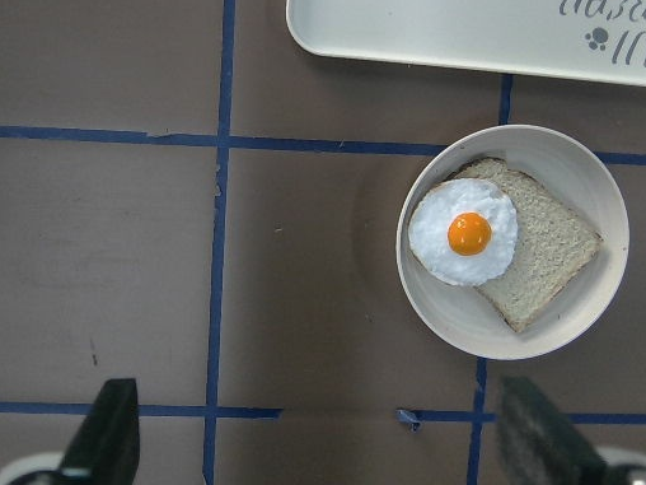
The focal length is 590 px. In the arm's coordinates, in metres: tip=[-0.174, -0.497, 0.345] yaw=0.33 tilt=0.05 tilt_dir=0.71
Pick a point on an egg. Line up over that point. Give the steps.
Egg: pixel (462, 231)
Where the gripper would land: (264, 212)
Offset right in the image ≈ 0.161 m
Offset up in the image ≈ -0.014 m
Image right, in the arm's axes = (cos(yaw), sin(yaw)) = (cos(0.33), sin(0.33)) = (0.946, 0.324)
Image up, in the arm's axes = (-sin(yaw), cos(yaw)) = (-0.324, 0.946)
Move = offset right × image right + offset up × image up = 0.161 × (0.946, 0.324) + (-0.014) × (-0.324, 0.946) = (0.157, 0.039) m
New position = tip + move = (-0.174, -0.497) + (0.157, 0.039) = (-0.017, -0.458) m
Length of the move = √(0.157² + 0.039²) = 0.162 m
Lined up before the move (within 0.02 m)? 0.162 ≥ 0.02, so no
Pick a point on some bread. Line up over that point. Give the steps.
Bread: pixel (558, 242)
Where the gripper would land: (264, 212)
Offset right in the image ≈ 0.251 m
Offset up in the image ≈ -0.028 m
Image right, in the arm's axes = (cos(yaw), sin(yaw)) = (cos(0.33), sin(0.33)) = (0.946, 0.324)
Image up, in the arm's axes = (-sin(yaw), cos(yaw)) = (-0.324, 0.946)
Move = offset right × image right + offset up × image up = 0.251 × (0.946, 0.324) + (-0.028) × (-0.324, 0.946) = (0.247, 0.055) m
New position = tip + move = (-0.174, -0.497) + (0.247, 0.055) = (0.073, -0.442) m
Length of the move = √(0.247² + 0.055²) = 0.253 m
Lined up before the move (within 0.02 m)? 0.253 ≥ 0.02, so no
